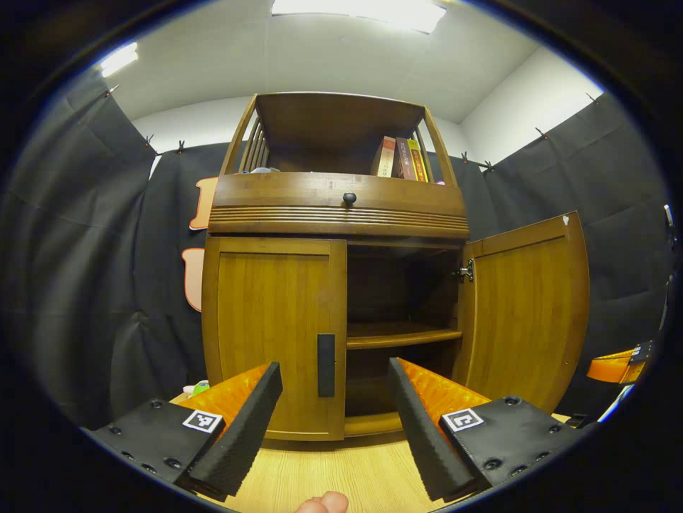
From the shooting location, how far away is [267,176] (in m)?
0.44

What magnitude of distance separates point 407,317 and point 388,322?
0.428ft

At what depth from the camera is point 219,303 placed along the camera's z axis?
375mm

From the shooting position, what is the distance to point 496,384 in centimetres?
28.7

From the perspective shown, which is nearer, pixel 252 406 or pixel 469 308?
pixel 252 406

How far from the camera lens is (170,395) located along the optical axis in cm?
65.8

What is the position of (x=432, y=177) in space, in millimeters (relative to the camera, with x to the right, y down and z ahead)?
(282, -276, 628)

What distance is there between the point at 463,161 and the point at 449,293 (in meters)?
1.12

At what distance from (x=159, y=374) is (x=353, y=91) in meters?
2.76

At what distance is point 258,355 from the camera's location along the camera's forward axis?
37.0 cm

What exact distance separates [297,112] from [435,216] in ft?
2.10

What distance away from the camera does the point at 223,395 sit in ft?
0.28

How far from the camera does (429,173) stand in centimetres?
63.9

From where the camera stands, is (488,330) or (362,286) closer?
(488,330)

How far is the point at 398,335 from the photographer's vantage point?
1.461 ft

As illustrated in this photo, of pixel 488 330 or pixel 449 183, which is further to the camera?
pixel 449 183

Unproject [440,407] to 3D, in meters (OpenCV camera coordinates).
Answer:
(0.048, 0.081, 0.078)
